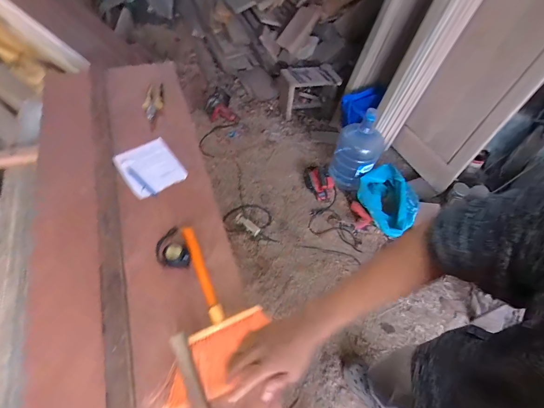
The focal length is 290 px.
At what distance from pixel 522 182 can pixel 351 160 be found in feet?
2.69

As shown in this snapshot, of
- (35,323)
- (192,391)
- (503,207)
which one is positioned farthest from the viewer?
(503,207)

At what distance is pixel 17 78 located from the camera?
1702 mm

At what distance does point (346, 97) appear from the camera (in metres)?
1.93

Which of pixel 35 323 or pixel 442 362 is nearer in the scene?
pixel 442 362

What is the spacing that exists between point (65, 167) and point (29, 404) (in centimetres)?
61.7

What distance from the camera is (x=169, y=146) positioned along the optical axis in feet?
3.27

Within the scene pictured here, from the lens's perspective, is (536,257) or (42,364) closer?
(536,257)

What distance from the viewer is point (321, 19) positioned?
245.2 cm

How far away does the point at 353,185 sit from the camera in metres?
1.91

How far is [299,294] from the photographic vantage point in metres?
1.51

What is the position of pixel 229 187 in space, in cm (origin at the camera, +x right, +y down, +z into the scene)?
(-27.9, -10.5, 190.4)

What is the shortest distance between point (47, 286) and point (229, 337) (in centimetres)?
44.6

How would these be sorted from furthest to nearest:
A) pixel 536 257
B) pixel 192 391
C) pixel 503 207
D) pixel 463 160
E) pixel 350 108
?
1. pixel 350 108
2. pixel 463 160
3. pixel 503 207
4. pixel 192 391
5. pixel 536 257

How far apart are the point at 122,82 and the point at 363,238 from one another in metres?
1.43

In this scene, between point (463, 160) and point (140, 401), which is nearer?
point (140, 401)

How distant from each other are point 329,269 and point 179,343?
1143mm

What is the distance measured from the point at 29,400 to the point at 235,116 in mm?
2089

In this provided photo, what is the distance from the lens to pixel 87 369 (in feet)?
1.98

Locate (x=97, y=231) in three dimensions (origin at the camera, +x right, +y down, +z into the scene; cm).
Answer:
(-44.8, 7.1, 74.4)

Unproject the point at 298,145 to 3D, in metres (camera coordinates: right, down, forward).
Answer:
(0.201, -0.442, 2.177)

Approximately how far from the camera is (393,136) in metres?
1.81

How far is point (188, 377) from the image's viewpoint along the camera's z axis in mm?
574
